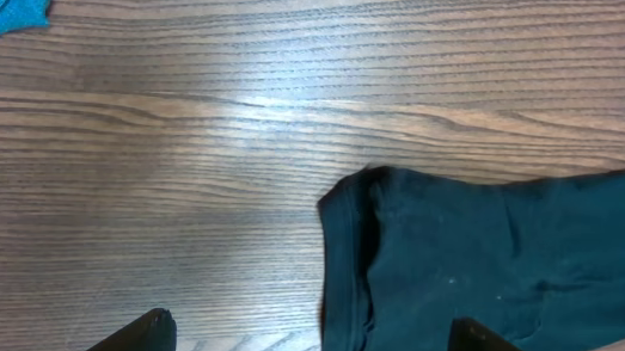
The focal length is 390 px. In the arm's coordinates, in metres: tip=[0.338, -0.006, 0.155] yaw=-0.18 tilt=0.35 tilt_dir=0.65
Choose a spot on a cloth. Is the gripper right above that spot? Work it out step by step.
Cloth: at (550, 257)
Going straight down, the gripper lands at: (252, 195)
Error right in the image ≈ 0.232 m
Error up in the image ≈ -0.056 m
Image right, in the arm's axes = (cos(yaw), sin(yaw)) = (cos(-0.18), sin(-0.18)) = (0.984, -0.179)
Image up, in the arm's axes = (-sin(yaw), cos(yaw)) = (0.179, 0.984)
Move = error right × image right + error up × image up = 0.232 × (0.984, -0.179) + (-0.056) × (0.179, 0.984) = (0.218, -0.097) m
Goal = tip + move = (0.338, -0.006) + (0.218, -0.097) = (0.556, -0.103) m
Length of the move = √(0.218² + (-0.097)²) = 0.239 m
Lined up (within 0.02 m)? 0.239 ≥ 0.02, so no
